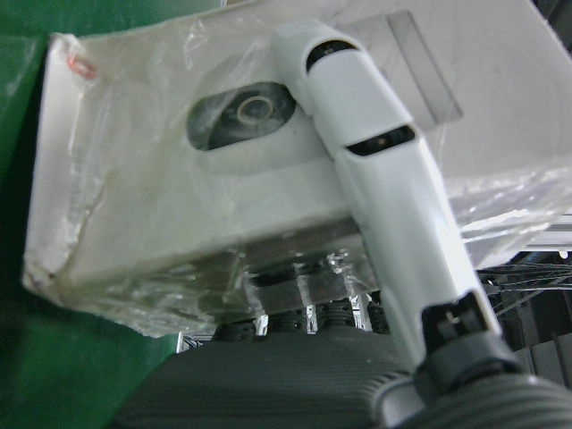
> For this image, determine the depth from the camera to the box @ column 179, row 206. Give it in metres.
About 0.177 metres.
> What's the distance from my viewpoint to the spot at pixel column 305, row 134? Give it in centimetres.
About 18.7 centimetres.
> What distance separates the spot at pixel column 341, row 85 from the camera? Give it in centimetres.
About 17.0 centimetres.
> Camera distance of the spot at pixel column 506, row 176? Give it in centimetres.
About 17.7 centimetres.
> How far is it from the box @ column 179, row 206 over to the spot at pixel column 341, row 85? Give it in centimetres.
About 8.5 centimetres.
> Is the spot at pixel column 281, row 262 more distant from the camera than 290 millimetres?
No.
